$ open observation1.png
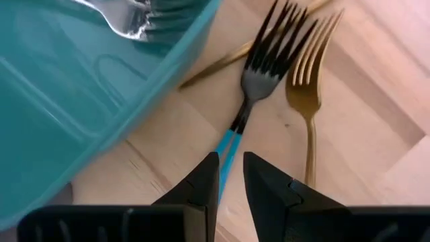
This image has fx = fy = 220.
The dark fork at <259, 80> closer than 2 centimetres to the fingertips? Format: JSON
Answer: {"estimate": false}
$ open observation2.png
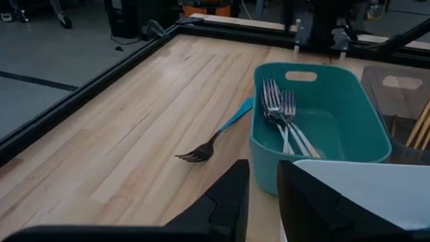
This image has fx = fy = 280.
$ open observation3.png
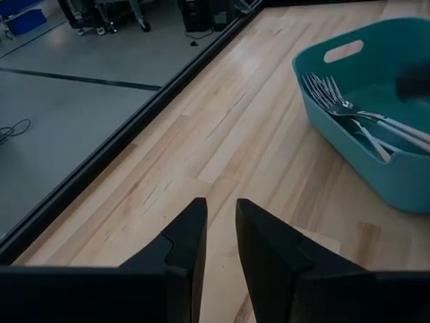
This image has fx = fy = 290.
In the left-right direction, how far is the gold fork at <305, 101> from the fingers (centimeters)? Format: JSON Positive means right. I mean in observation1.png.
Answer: {"right_cm": 4.8}
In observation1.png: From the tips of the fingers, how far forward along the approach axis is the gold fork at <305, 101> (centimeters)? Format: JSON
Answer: {"estimate_cm": 3.9}
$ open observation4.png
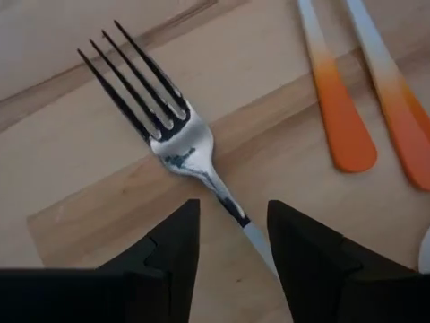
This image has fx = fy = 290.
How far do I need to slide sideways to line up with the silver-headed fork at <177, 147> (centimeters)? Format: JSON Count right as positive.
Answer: {"right_cm": -2.5}
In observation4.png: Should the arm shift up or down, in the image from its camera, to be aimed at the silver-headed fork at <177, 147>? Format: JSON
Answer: {"estimate": "up"}
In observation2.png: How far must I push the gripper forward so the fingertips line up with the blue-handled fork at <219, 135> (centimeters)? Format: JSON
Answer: {"estimate_cm": 28.3}
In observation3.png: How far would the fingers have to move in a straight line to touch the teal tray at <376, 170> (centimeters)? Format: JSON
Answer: {"estimate_cm": 19.2}
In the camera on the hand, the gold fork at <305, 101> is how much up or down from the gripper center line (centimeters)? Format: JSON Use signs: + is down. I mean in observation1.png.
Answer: {"down_cm": -2.0}
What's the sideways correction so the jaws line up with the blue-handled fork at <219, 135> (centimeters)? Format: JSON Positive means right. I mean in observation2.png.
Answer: {"right_cm": -4.5}
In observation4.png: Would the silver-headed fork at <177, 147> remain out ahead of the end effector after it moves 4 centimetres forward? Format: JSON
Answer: {"estimate": false}
